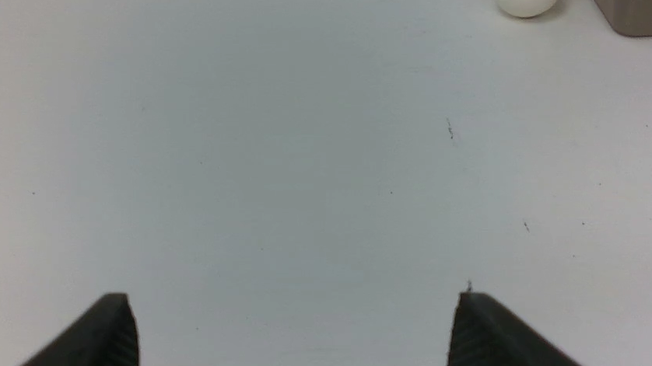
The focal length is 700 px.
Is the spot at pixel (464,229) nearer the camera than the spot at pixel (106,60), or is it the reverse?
The spot at pixel (464,229).

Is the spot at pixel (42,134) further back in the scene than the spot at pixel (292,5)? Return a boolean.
False

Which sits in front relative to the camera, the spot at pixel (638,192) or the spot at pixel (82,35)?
The spot at pixel (638,192).

